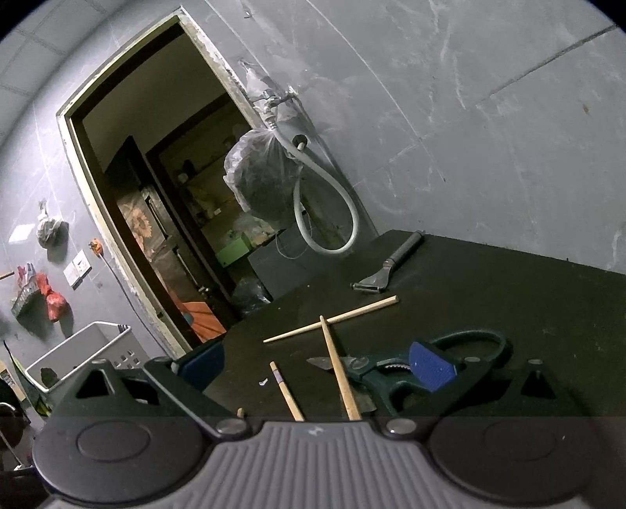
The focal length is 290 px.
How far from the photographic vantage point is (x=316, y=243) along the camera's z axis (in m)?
0.819

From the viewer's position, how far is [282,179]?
774 millimetres

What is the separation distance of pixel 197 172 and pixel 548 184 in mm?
2322

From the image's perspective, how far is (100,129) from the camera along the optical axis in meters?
1.267

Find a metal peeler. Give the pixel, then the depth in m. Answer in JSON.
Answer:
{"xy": [387, 266], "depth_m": 0.408}

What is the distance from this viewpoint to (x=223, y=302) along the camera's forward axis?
1768 mm

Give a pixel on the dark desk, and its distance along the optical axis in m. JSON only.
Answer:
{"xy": [508, 305], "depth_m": 0.183}

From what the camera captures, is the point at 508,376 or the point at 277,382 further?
the point at 277,382

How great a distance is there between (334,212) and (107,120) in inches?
62.94

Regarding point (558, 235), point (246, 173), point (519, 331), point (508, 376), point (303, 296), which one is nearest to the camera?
point (508, 376)

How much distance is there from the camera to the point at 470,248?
316 millimetres

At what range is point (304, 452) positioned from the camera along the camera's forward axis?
4.7 centimetres

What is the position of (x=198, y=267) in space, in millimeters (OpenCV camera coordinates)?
(-749, -42, 1705)

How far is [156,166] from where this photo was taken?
1899 mm

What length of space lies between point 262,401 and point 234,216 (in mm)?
2034

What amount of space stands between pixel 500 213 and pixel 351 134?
0.381 meters

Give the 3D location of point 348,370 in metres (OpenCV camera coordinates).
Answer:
(0.023, 0.076, 0.218)

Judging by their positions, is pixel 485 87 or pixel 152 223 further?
pixel 152 223

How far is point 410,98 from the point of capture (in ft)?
0.869
